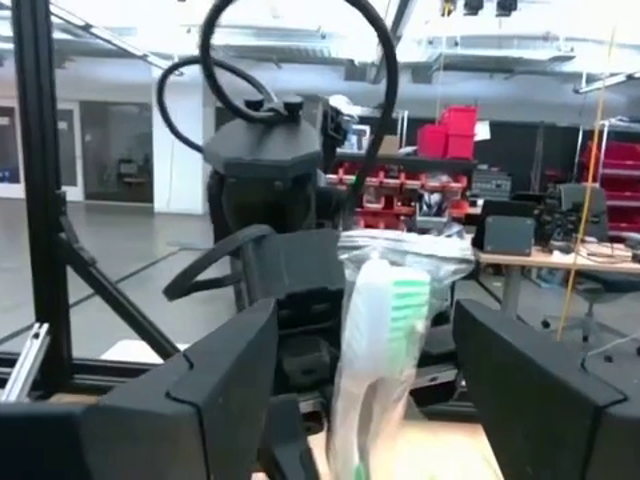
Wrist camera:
The distance from the camera to the spot at pixel (470, 155) comes out to 211 cm.
The distance from the camera to the spot at pixel (203, 374) comes out to 7 cm.
The picture puts the spot at pixel (542, 279) at a depth of 421 cm.
Out of the spot at pixel (476, 388) and the spot at pixel (75, 70), the one further from the camera is the spot at pixel (75, 70).
In camera coordinates, the spot at pixel (592, 199) has a depth of 294 cm.
In camera coordinates, the spot at pixel (464, 187) has a depth of 217 cm.
